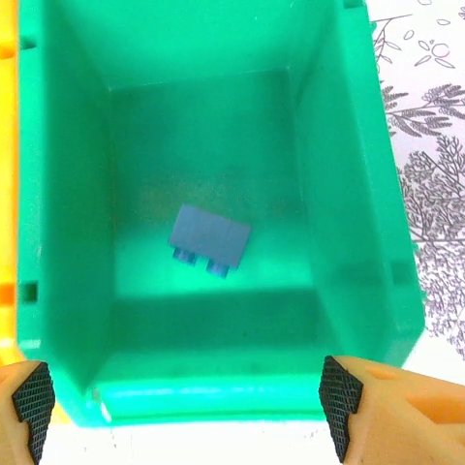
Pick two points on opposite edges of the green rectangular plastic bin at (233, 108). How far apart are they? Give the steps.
Physical size: about 12.0 cm
Opposite edges: (19, 213), (404, 213)
Apparent size = 404 - 19 = 385 px
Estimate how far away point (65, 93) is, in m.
0.149
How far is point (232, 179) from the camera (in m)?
0.195
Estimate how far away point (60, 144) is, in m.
0.140
